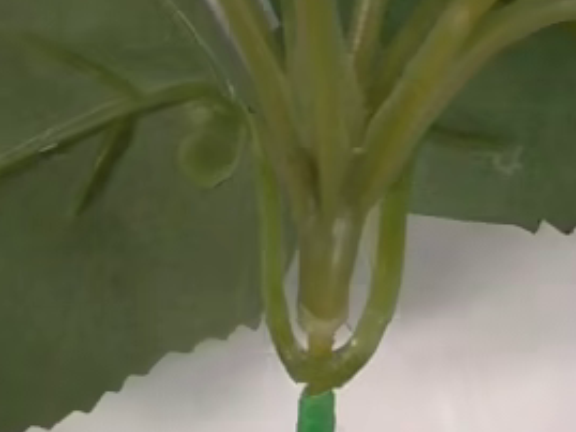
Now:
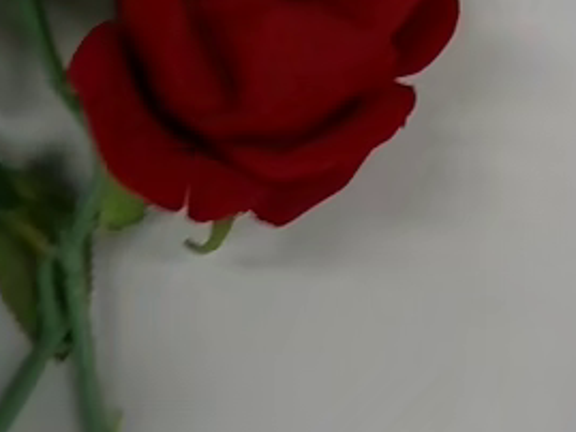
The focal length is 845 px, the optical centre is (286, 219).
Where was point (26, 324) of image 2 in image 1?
out of view
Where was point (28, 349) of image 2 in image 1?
out of view
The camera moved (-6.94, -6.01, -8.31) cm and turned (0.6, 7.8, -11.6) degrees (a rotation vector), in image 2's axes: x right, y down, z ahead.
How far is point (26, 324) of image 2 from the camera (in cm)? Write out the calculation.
In image 1: out of view, so can't triangulate
Depth by eye ≈ 23.4 cm
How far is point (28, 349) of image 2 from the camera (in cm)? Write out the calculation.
In image 1: out of view, so can't triangulate
Depth by eye ≈ 23.6 cm
